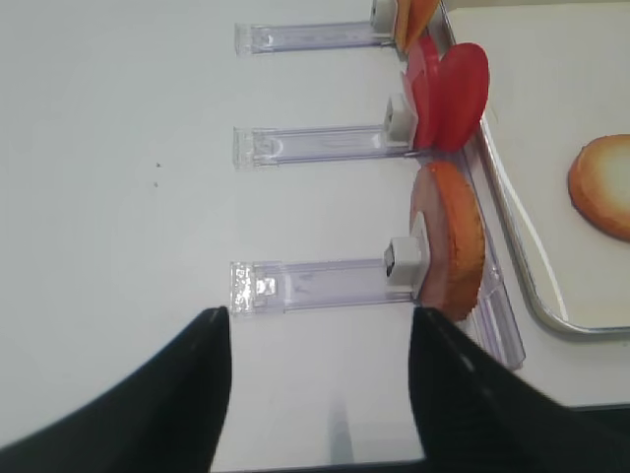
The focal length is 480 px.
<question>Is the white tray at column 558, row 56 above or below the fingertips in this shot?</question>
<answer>In the shot, the white tray at column 558, row 56 is above the fingertips.</answer>
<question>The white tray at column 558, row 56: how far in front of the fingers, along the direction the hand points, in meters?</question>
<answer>I'd say 0.373 meters.</answer>
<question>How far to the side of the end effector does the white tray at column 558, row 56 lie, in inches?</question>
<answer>For the white tray at column 558, row 56: 9.1 inches to the right.</answer>
